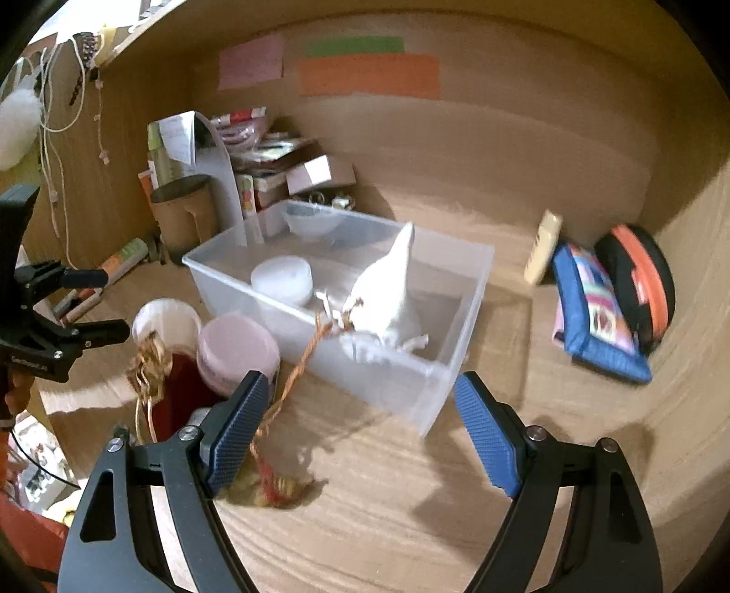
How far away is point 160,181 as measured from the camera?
1.077 feet

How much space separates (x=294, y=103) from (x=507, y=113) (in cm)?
30.9

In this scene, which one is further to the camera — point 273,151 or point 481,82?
point 273,151

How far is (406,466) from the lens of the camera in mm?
170

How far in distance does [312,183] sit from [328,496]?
346mm

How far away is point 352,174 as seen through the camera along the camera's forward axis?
0.386 metres

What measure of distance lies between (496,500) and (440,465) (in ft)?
0.168

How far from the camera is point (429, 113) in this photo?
0.297 metres

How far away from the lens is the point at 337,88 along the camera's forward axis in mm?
315

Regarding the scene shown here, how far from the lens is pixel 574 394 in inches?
7.98

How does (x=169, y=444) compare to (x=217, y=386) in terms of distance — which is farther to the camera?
(x=217, y=386)

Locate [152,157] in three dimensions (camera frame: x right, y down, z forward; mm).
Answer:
(-319, -224, 300)

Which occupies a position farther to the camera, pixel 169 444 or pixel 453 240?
pixel 453 240

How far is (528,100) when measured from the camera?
0.230m

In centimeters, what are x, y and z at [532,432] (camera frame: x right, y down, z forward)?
(5.2, 3.9, 6.7)

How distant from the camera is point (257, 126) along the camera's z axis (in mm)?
317

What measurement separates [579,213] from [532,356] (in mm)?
218
